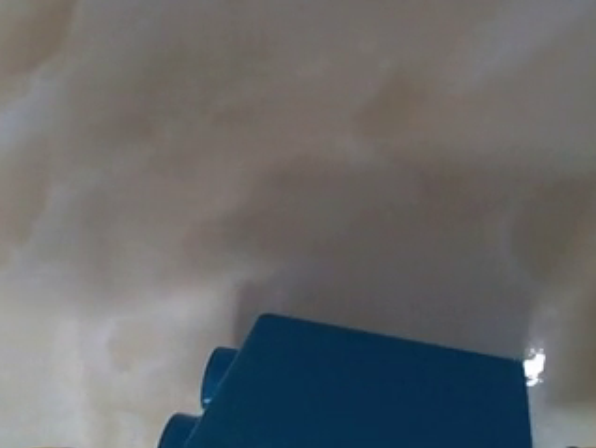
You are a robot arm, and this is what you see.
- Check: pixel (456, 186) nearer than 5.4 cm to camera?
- No.
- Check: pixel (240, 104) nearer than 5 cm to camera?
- No.
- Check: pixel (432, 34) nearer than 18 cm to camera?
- Yes.
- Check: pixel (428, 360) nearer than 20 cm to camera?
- Yes.
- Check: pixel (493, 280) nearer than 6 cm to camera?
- No.
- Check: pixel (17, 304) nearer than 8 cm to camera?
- No.
